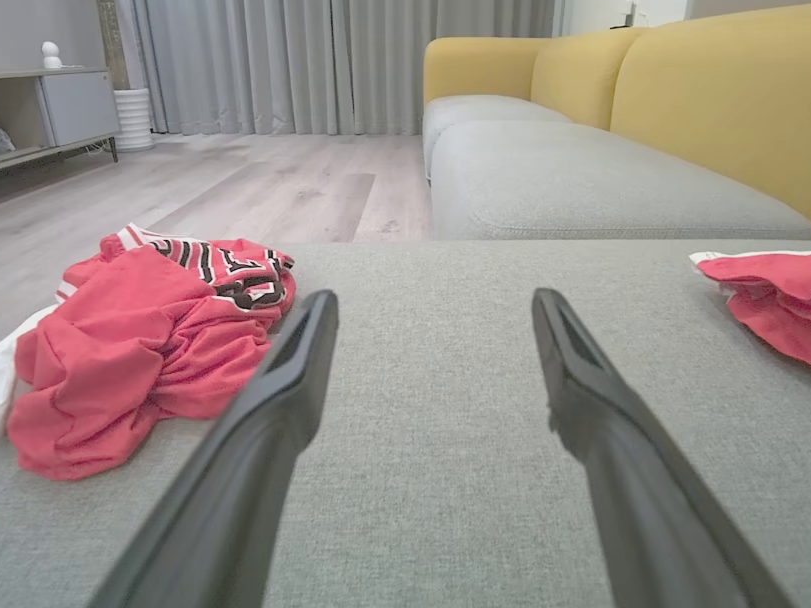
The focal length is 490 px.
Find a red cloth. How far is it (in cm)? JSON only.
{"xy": [147, 349], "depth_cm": 24.7}
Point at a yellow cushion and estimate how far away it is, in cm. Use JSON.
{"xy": [578, 61], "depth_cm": 198.9}
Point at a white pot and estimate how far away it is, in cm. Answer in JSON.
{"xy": [129, 99], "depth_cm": 288.4}
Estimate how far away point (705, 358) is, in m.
0.302
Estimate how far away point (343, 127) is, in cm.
380.2
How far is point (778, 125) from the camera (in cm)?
88.5
